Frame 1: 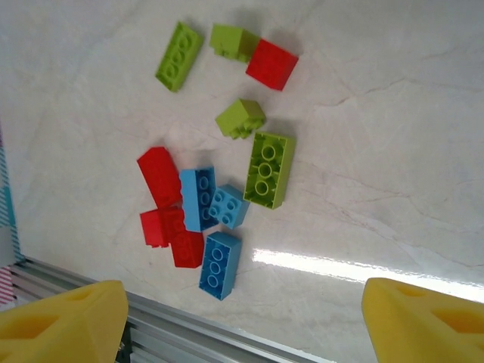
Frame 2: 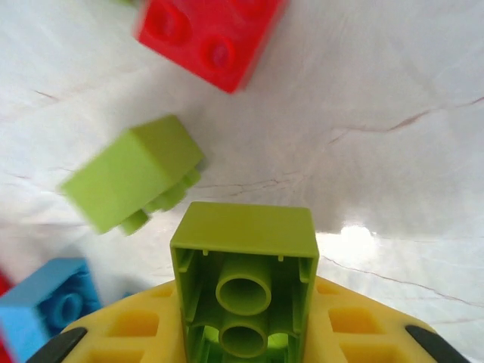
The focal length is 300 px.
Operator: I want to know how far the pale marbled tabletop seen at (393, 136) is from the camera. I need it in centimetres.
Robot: ~9.6 cm
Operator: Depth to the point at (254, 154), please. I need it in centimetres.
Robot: ~10.6 cm
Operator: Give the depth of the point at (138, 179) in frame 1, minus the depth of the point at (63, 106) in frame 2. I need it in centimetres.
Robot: 27.1 cm
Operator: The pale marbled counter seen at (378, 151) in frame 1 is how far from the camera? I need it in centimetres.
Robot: ~22.9 cm
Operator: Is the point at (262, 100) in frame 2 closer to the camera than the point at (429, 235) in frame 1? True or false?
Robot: True
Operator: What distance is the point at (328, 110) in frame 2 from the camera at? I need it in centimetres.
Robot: ~9.7 cm
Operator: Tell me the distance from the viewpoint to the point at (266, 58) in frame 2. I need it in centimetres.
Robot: ~9.4 cm
